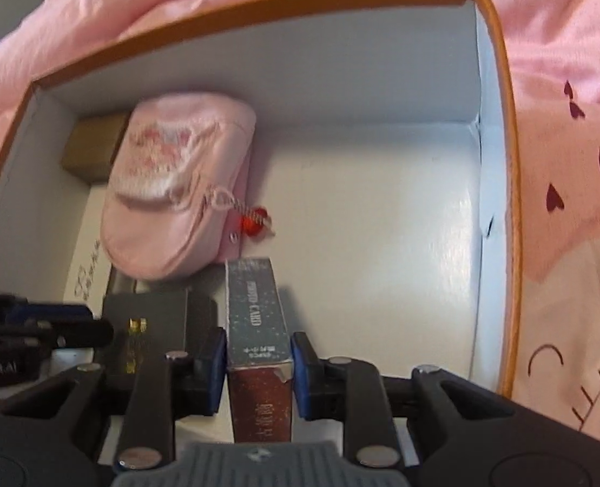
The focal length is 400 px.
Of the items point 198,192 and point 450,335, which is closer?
point 450,335

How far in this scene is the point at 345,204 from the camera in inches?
9.58

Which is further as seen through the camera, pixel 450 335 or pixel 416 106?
pixel 416 106

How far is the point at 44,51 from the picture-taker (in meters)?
0.350

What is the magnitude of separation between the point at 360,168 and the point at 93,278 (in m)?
0.198

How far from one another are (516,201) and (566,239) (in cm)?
10.6

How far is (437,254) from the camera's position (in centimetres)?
21.4

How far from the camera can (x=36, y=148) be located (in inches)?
9.88

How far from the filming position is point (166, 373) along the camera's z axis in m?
0.085

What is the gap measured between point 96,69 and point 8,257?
0.146 meters

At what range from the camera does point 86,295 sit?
26.1 centimetres

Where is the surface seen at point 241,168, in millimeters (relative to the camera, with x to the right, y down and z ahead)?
(-37, -48, 255)

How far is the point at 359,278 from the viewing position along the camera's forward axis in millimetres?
227

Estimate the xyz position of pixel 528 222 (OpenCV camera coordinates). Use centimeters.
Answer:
(11.9, -1.1, 18.6)

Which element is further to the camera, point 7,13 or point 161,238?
point 7,13

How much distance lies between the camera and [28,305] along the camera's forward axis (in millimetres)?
200

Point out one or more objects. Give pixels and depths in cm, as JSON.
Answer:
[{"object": "red charm", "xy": [256, 221], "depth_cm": 24.9}, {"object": "bare white floor", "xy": [375, 227], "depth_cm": 23.2}, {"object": "card box", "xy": [259, 346], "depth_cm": 12.0}]

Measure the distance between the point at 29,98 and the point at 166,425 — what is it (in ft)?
0.930
